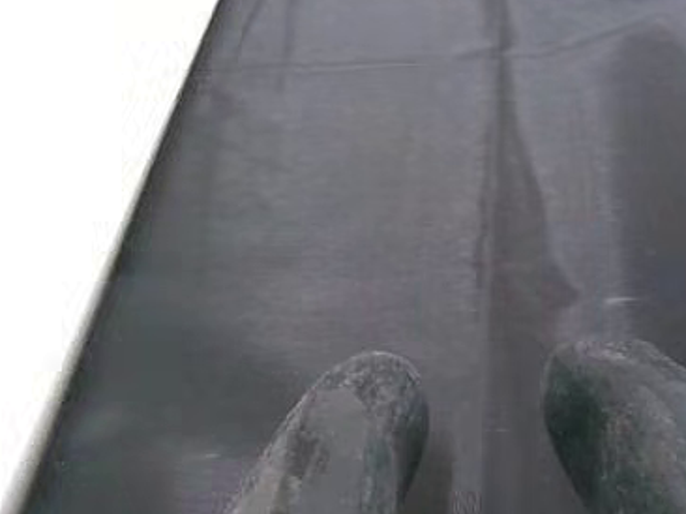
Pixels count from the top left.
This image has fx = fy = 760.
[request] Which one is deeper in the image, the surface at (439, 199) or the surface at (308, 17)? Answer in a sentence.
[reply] The surface at (308, 17) is further.
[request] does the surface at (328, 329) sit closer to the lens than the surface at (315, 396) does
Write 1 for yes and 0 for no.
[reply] 0
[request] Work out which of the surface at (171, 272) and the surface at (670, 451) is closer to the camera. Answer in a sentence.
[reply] The surface at (670, 451) is in front.
